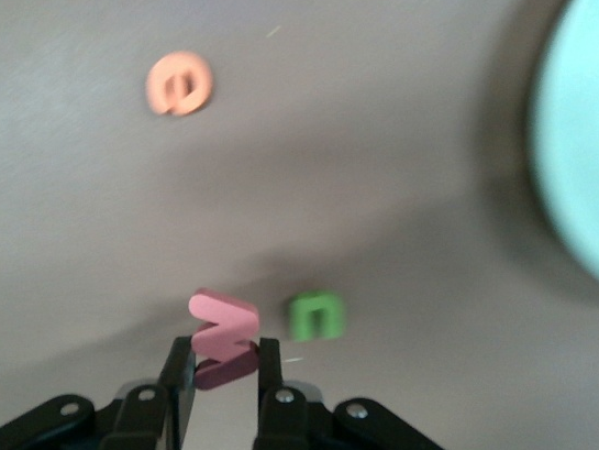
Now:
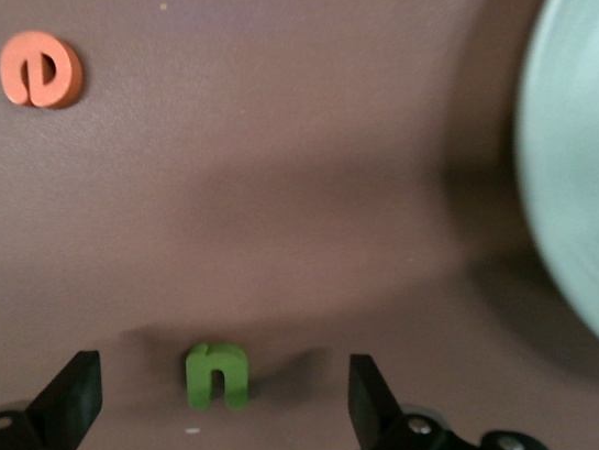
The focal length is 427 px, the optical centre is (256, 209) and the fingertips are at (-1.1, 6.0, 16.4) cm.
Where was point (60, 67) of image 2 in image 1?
[200, 82]
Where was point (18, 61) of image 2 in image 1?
[166, 78]
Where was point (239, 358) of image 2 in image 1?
[334, 298]
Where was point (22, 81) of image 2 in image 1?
[169, 95]
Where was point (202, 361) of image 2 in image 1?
[307, 303]
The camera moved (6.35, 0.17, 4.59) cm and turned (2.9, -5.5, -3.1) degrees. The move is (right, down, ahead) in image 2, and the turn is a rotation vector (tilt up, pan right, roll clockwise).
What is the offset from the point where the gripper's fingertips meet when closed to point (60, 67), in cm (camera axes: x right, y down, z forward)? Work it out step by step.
Same point in image 1: (200, 82)
Lens distortion: small
Corrected for the turn = (200, 82) rotated by (-2.9, 5.5, 3.1) degrees = (248, 104)
Shift in x = 248 - 60 = 188 px
Pixels from centre = 248 - 256 = -8 px
Depth = (focal length · move right - pixels from centre · move ahead) / shift = (427 · 6.35 - (-8) · 4.59) / 188 = (2711.45 - (-36.72)) / 188 = 2748.17 / 188 = 14.6 cm
Right of the camera = (x - centre x) · depth / focal length = (60 - 256) · 14.6 / 427 = -6.7 cm
Down from the camera = (y - centre y) · depth / focal length = (67 - 209) · 14.6 / 427 = -4.9 cm
Offset = (right, down, depth) - fingertips = (-6.7, -4.9, 14.6) - (-1.1, 6.0, 16.4) = (-5.6, -10.9, -1.8) cm
Between the fingers? no
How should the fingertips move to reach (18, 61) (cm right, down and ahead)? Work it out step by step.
Same point in image 1: (166, 78)
Lens distortion: small
Corrected for the turn = (166, 78) rotated by (-2.9, 5.5, 3.1) degrees = (215, 100)
Shift in x = 215 - 18 = 197 px
Pixels from centre = 215 - 256 = -41 px
Depth = (focal length · move right - pixels from centre · move ahead) / shift = (427 · 6.35 - (-41) · 4.59) / 197 = (2711.45 - (-188.19)) / 197 = 2899.64 / 197 = 14.7 cm
Right of the camera = (x - centre x) · depth / focal length = (18 - 256) · 14.7 / 427 = -8.2 cm
Down from the camera = (y - centre y) · depth / focal length = (61 - 209) · 14.7 / 427 = -5.1 cm
Offset = (right, down, depth) - fingertips = (-8.2, -5.1, 14.7) - (-1.1, 6.0, 16.4) = (-7.1, -11.1, -1.7) cm
Between the fingers? no
